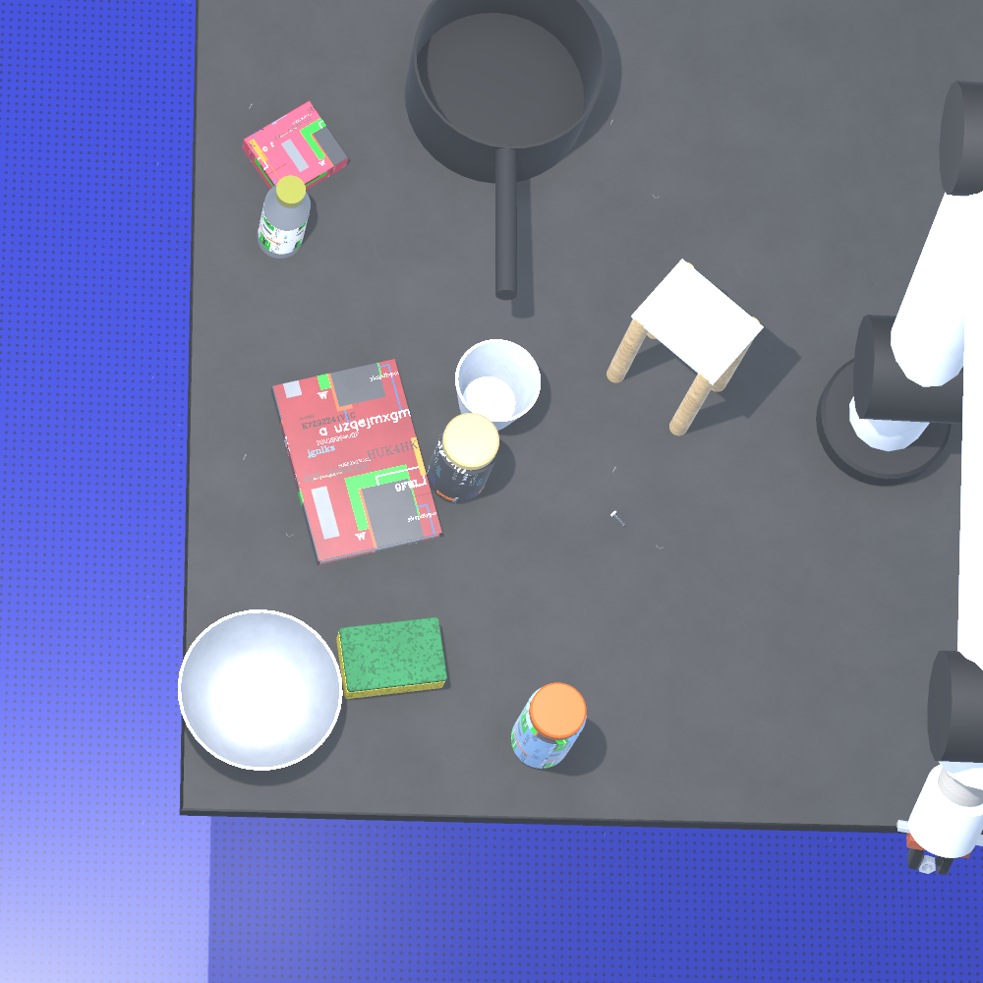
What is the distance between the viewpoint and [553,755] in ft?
14.428

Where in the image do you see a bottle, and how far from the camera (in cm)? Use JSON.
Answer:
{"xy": [284, 218], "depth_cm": 446.6}

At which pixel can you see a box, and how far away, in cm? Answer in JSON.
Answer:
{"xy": [295, 148], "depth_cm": 457.9}

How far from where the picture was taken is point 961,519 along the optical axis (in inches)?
161.26

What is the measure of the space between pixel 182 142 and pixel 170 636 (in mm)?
642

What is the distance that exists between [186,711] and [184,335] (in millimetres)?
1172

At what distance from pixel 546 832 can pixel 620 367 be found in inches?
39.24

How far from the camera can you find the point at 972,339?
4.065 meters

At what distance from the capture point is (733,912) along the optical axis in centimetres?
536.5

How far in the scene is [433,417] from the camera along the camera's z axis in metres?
4.548

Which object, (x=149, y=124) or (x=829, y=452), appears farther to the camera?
(x=149, y=124)

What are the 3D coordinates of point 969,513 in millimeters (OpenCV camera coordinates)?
(444, 21, 4081)

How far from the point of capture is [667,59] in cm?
468.8

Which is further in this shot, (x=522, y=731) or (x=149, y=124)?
(x=149, y=124)

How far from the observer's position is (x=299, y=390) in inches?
177.88

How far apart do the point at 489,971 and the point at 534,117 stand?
1179mm

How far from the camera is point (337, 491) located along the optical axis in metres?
4.494

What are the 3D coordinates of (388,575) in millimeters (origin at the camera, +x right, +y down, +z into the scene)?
(-105, 86, 4496)
